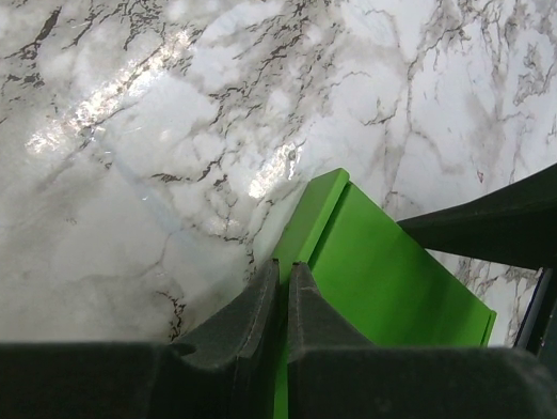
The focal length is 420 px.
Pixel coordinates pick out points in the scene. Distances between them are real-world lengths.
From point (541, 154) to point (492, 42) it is 10.2cm.
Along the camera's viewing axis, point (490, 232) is 16.2cm out.
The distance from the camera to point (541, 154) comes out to 32.6cm.
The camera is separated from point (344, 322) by 8.9cm.
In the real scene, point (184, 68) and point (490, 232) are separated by 13.5cm, point to point.
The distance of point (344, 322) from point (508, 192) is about 9.8cm.
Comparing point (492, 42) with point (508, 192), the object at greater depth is point (492, 42).
